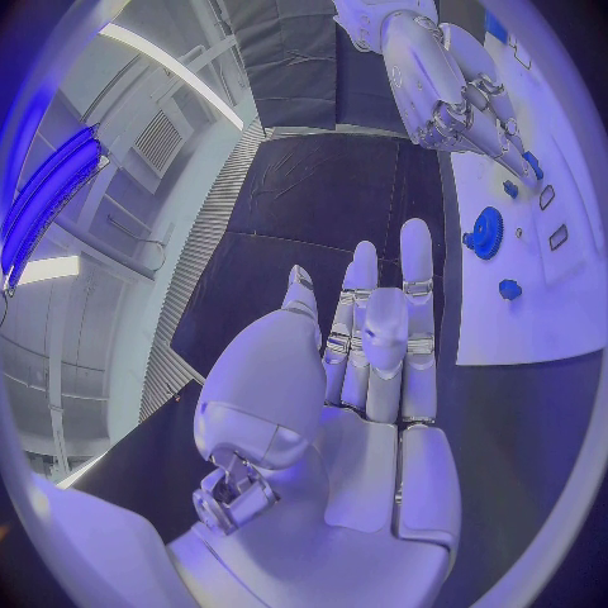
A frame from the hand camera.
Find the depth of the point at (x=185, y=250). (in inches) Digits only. 49.5
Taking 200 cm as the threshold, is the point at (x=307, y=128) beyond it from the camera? nope
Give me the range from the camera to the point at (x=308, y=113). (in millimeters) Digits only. 923
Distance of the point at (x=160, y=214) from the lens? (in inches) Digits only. 60.3
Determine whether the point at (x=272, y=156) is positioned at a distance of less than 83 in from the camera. yep
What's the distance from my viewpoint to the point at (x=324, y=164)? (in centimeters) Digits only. 96.4
